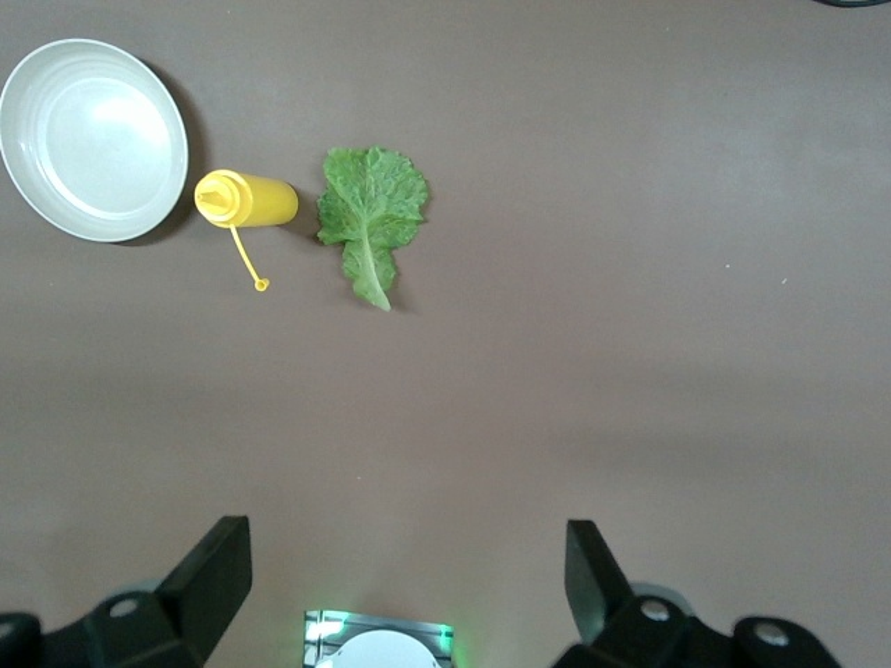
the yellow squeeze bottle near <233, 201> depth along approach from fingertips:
0.296 m
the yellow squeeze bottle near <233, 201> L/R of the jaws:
left
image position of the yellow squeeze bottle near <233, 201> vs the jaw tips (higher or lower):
higher
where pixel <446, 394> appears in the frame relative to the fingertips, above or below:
above
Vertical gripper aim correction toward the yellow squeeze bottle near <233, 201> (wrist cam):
up
